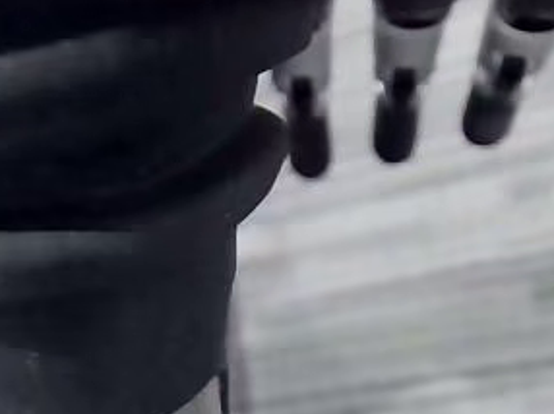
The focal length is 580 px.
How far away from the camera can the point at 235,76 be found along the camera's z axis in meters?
0.062

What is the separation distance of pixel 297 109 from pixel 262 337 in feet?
1.664

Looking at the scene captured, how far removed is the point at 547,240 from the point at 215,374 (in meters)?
0.509

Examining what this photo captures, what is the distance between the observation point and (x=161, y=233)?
0.210 ft

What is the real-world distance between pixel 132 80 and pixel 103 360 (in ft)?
0.111

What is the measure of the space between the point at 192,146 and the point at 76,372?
0.097ft

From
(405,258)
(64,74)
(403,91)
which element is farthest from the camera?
(405,258)

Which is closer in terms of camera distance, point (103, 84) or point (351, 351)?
point (103, 84)

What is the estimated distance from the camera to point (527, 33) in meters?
0.125

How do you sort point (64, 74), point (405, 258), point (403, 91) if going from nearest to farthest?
1. point (64, 74)
2. point (403, 91)
3. point (405, 258)

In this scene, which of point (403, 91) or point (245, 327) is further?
point (245, 327)

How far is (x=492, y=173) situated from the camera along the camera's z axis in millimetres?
552

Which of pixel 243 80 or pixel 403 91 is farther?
pixel 403 91

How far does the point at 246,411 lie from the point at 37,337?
598 millimetres

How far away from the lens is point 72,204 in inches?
2.41

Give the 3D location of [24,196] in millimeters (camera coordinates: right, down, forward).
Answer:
(-24, -1, 60)

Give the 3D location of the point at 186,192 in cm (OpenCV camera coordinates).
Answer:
(-1.0, -0.2, 6.5)

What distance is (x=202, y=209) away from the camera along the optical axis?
0.217 feet

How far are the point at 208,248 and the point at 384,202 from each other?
0.540 m

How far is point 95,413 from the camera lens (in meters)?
0.074

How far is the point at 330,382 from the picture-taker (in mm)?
594

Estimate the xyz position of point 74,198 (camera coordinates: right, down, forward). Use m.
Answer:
(-0.020, -0.001, 0.061)

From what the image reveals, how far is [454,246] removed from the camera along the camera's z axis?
0.558 metres
